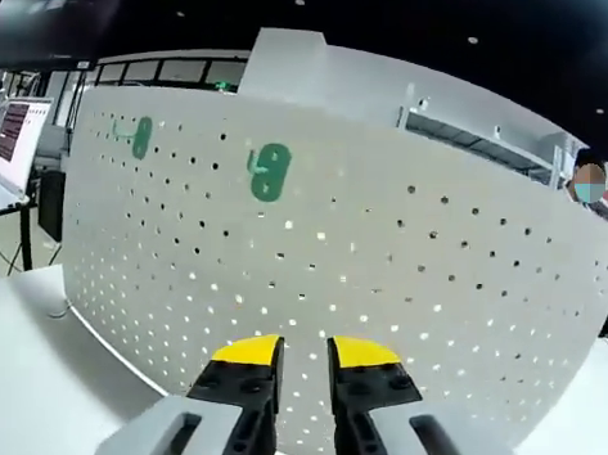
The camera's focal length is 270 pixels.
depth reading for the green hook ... 21 cm.
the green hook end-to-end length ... 4 cm.
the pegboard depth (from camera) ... 19 cm.
